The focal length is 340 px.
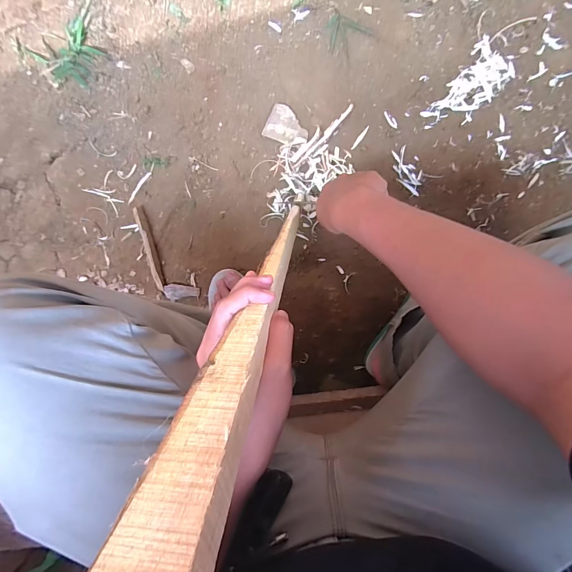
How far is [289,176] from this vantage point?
1.991 feet

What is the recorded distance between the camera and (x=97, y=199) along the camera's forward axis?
698 mm

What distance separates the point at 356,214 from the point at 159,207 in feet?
1.584

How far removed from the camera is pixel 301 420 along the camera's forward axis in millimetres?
624

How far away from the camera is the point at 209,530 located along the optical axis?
0.162 meters

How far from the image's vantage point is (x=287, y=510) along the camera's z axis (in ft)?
1.064

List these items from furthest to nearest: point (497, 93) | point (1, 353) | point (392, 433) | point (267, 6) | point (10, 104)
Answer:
point (10, 104) → point (267, 6) → point (497, 93) → point (392, 433) → point (1, 353)

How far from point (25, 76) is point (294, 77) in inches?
21.46

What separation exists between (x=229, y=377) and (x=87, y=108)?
28.07 inches

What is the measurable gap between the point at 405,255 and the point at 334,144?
1.223ft

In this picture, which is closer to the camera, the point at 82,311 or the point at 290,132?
the point at 82,311

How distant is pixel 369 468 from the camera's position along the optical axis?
0.337 m

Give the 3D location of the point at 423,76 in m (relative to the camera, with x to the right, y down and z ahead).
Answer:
(0.230, -0.352, 0.578)

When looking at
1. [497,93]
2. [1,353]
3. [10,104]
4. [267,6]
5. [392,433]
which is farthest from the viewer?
[10,104]

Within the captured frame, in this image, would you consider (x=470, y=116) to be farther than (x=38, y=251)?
No

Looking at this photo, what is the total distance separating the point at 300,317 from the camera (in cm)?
64.5

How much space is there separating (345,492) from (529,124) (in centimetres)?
60.6

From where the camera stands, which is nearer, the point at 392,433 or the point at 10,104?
the point at 392,433

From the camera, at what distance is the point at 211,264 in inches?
26.71

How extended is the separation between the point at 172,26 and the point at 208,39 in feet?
0.242

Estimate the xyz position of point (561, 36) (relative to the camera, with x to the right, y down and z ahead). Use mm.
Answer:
(457, -413, 571)

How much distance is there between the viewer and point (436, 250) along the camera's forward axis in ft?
0.885

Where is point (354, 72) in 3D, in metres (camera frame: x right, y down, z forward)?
(0.116, -0.361, 0.581)
